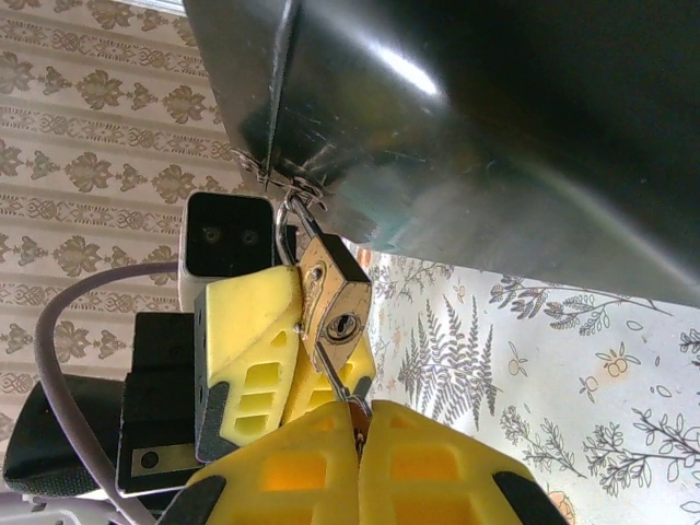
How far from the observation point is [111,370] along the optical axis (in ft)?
2.335

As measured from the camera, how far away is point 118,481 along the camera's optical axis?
15.2 centimetres

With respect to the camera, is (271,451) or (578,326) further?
(578,326)

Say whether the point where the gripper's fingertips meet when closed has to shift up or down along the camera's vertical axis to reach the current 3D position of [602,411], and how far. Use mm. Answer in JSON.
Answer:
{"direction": "down", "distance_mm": 21}

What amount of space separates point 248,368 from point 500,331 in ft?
0.510

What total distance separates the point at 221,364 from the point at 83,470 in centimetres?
13.9

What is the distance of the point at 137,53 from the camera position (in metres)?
0.727

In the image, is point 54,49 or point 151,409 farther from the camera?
point 54,49

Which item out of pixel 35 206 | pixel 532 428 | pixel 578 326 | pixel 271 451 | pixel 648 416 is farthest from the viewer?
pixel 35 206

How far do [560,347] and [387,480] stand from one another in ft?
0.494

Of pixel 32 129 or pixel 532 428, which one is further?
pixel 32 129

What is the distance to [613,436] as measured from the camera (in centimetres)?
15.5

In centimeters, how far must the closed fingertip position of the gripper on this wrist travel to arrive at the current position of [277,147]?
7.5

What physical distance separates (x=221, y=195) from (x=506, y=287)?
156 millimetres

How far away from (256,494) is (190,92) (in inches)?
31.84

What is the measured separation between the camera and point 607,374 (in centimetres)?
16.0

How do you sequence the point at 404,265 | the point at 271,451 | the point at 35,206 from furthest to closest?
1. the point at 35,206
2. the point at 404,265
3. the point at 271,451

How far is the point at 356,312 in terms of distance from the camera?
109 millimetres

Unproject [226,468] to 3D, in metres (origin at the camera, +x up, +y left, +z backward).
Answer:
(-0.032, 0.020, -0.066)

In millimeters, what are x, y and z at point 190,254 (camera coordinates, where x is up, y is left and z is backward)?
(4, 75, -196)

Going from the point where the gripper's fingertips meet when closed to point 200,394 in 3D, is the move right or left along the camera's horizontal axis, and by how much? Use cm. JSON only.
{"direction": "left", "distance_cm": 5.0}

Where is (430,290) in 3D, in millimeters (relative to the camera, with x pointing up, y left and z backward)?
(-22, -60, -332)

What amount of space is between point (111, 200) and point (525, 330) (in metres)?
0.718

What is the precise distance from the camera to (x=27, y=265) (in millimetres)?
684

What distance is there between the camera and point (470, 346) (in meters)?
0.262

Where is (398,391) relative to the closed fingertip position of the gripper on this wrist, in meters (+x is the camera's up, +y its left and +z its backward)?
(-0.078, -0.039, -0.283)

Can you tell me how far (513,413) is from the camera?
0.701 ft
